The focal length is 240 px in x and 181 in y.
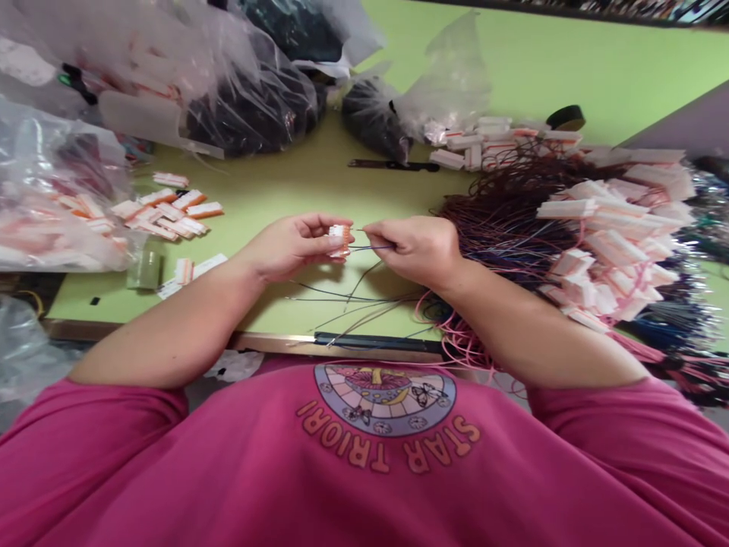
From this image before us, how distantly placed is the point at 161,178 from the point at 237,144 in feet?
0.427

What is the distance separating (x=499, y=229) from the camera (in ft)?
0.985

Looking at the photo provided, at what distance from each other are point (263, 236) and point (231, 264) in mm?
47

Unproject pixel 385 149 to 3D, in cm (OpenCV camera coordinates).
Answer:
(3.2, -25.7, 38.0)

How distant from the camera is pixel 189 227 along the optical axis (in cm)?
30.3

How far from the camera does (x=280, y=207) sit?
0.345 m

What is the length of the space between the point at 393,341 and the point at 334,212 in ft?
0.848

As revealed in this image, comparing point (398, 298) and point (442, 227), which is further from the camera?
point (398, 298)

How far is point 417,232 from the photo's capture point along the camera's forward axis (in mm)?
206

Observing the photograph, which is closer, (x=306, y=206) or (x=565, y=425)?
(x=565, y=425)

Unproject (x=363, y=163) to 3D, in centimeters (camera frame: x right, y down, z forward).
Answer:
(-0.3, -23.5, 38.8)

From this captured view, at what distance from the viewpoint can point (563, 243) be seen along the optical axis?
0.923ft

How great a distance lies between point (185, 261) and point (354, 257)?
230 millimetres

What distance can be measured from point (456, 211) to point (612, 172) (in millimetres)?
230

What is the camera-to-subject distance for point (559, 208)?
0.245 meters

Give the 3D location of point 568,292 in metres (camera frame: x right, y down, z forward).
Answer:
(0.190, 0.024, 0.242)

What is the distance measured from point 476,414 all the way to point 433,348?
12.1cm

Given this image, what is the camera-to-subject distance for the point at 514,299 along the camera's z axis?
242 mm

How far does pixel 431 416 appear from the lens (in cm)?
19.6

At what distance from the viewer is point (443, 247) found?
21.1 centimetres
